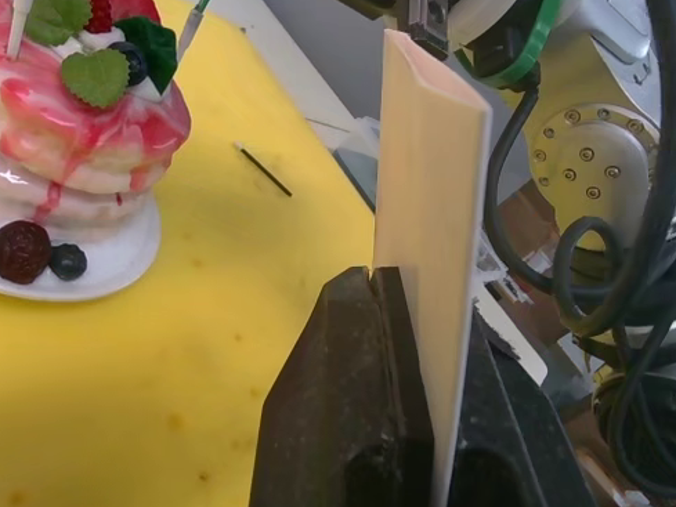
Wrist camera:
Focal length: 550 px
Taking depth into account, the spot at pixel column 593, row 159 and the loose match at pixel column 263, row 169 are 0.233 m apart.
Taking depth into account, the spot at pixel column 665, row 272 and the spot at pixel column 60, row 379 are 0.234 m apart.
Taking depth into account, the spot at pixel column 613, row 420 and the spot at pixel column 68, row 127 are 0.257 m apart.
